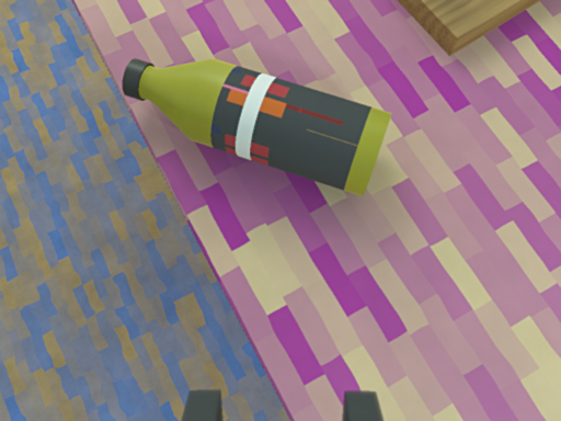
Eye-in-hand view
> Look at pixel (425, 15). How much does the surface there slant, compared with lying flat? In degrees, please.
90
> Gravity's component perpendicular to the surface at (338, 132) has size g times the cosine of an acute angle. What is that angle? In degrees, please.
15
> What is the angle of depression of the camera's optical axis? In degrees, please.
69
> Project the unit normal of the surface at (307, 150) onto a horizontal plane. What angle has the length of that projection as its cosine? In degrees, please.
41
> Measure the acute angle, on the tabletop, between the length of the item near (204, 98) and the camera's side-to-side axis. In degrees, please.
20
